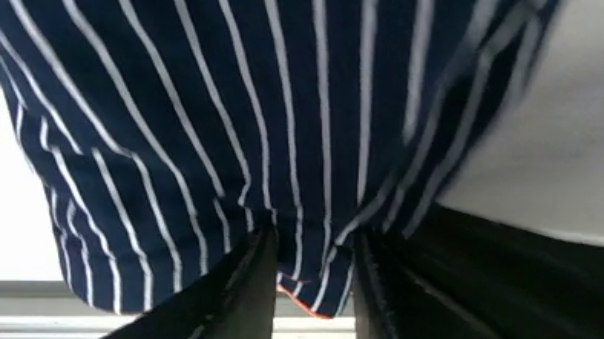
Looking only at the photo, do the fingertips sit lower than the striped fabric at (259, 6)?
yes
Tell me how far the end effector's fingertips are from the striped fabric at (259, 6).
6.9 cm
